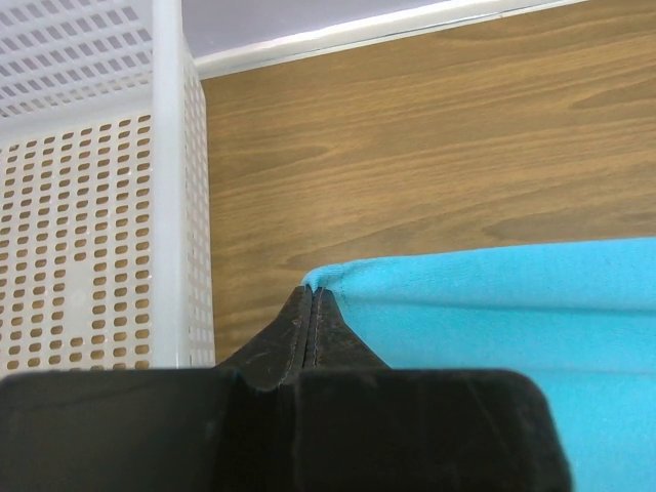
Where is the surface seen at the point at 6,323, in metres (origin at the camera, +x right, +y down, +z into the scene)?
(-0.219, 0.048, 0.268)

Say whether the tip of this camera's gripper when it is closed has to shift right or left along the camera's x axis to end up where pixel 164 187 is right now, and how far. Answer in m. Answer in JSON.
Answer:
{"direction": "left", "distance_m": 0.057}

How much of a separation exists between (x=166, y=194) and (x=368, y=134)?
0.146 metres

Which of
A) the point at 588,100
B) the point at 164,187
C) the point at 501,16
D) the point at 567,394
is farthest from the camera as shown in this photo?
the point at 501,16

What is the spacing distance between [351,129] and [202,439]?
0.810ft

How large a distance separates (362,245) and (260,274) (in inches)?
2.56

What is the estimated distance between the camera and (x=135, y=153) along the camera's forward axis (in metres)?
0.279

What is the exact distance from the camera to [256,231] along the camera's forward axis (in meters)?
0.256

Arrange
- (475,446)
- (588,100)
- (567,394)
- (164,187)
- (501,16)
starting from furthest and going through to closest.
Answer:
(501,16)
(588,100)
(567,394)
(164,187)
(475,446)

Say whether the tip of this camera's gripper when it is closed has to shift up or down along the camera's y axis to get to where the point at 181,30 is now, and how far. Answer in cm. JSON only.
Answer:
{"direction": "up", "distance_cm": 11.2}

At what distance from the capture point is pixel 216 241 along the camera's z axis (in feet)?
0.852

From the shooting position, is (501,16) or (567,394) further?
(501,16)

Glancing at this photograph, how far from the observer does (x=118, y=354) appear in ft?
0.822

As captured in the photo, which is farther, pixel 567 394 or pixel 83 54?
pixel 83 54

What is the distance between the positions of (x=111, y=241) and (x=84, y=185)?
5.0cm

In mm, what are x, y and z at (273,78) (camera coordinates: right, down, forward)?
(-40, -121, 279)

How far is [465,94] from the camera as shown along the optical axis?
24.9 cm

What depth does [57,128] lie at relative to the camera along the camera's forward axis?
29.7 cm

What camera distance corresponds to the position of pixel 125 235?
0.883 ft

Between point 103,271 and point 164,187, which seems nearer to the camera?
point 164,187

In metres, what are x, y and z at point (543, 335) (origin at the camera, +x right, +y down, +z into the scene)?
(0.111, 0.044, 0.207)

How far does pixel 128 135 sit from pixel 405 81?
195mm

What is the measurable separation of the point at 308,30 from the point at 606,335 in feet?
0.874

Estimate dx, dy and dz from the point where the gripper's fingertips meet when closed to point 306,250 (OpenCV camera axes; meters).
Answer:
(-0.009, -0.017, 0.097)

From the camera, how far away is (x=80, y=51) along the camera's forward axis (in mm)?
251

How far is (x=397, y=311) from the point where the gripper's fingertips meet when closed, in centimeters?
7.0

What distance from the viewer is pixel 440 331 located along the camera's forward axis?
0.206 m
